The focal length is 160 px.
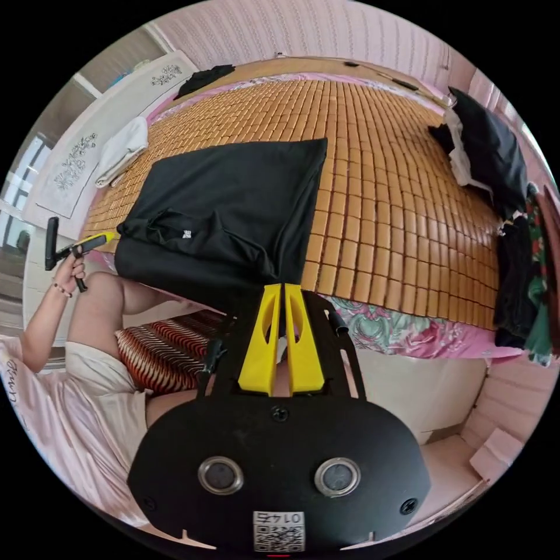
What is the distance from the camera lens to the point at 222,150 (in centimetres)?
27.0

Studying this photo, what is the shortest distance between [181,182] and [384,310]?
0.448m

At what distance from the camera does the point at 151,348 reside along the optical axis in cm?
28.5

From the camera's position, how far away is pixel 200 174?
0.888 ft

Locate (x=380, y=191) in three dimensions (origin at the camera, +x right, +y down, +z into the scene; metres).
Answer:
(0.166, -0.150, 0.209)

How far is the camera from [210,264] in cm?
23.4

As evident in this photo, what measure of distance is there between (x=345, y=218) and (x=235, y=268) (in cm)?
17.6

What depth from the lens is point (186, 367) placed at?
0.899 feet

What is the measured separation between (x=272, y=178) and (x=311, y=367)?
0.886 ft

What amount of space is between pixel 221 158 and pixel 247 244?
0.221m

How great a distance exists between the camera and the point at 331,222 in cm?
21.9

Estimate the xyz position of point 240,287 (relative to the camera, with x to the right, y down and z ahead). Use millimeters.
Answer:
(-53, 4, 224)

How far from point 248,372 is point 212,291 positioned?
0.648 feet

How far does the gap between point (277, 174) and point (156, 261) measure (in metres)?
0.273

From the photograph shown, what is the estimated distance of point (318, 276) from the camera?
21.5cm

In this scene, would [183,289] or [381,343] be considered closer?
[381,343]

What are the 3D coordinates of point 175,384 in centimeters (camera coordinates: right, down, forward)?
(-19.0, 18.4, 23.3)

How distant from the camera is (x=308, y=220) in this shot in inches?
8.47

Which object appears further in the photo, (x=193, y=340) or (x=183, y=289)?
(x=193, y=340)

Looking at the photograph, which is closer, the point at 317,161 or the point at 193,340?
the point at 317,161

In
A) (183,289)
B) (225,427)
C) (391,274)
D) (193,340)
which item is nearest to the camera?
(225,427)

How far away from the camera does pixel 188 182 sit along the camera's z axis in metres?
0.273

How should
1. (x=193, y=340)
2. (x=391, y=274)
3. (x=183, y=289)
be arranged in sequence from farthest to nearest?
(x=193, y=340)
(x=183, y=289)
(x=391, y=274)
